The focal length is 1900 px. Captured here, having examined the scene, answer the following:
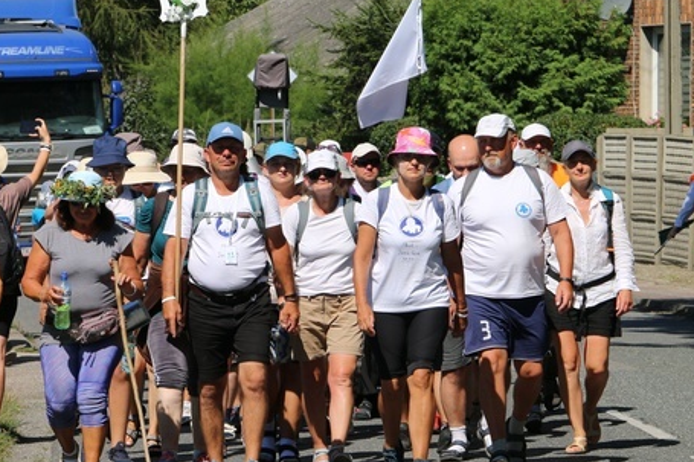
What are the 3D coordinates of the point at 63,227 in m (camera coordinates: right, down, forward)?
(-1.50, -0.02, 9.97)

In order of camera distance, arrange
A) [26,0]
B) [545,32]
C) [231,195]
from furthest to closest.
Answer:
[545,32], [26,0], [231,195]

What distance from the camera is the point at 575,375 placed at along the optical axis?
36.6ft

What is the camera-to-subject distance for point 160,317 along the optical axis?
10.4 metres

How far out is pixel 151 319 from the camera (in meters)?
10.5

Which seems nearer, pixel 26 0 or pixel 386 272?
pixel 386 272

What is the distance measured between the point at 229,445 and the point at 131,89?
4555 cm

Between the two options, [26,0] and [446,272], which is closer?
[446,272]

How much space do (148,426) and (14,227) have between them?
2.09 m

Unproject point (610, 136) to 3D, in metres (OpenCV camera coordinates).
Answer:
(4.24, -1.52, 30.74)

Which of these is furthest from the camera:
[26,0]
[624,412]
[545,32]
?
[545,32]

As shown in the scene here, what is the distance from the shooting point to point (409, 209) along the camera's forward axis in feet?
33.2

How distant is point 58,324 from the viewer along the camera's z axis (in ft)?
32.0

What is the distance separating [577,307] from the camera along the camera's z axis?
36.6 ft

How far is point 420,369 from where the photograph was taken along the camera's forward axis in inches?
398

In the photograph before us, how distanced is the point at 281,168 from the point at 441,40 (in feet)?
95.7

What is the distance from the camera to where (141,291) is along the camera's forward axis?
10.1 m

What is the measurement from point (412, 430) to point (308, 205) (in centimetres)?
141

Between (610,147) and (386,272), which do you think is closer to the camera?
(386,272)

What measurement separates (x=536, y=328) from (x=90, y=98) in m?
18.4

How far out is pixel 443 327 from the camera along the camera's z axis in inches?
400

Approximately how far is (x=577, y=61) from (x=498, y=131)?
2941 cm

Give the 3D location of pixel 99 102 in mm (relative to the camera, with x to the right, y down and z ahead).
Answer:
(-3667, -1903, 28113)
